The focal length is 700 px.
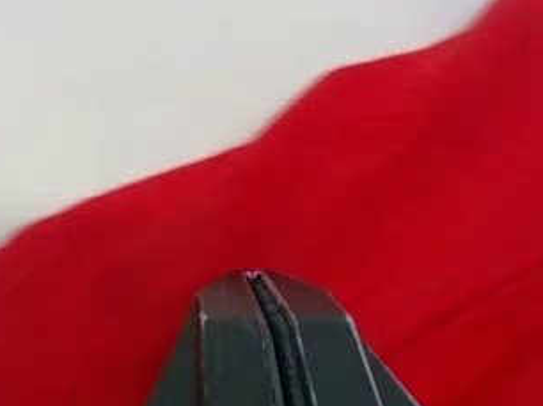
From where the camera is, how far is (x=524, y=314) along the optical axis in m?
0.103

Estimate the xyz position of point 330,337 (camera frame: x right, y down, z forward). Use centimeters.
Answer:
(0.6, 1.4, 7.1)

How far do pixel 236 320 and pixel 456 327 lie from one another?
41 mm

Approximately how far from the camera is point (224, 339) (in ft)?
0.227

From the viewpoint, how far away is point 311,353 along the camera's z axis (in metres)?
0.069

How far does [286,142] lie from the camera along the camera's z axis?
117mm

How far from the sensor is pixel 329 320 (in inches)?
2.88

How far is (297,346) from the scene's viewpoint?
7.0 cm

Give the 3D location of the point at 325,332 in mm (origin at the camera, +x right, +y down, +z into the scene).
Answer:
(5, 13, 71)

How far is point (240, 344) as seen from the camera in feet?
0.226

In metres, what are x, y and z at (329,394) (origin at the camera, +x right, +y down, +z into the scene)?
(0.005, 0.018, 0.065)

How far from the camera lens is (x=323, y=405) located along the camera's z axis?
64 mm

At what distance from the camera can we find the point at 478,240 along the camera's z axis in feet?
0.358
